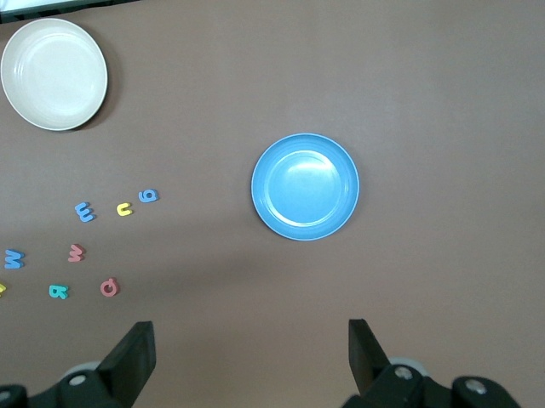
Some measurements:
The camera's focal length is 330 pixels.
- depth reading for the spot at pixel <235, 254>: 645 mm
- range to the blue plate at pixel <306, 186>: 621 mm
- depth at the spot at pixel <119, 317>: 666 mm
- camera depth of the spot at pixel <13, 105>: 602 mm
- the blue plate at pixel <306, 186> ↔ the spot at pixel <521, 203> distance: 407 mm
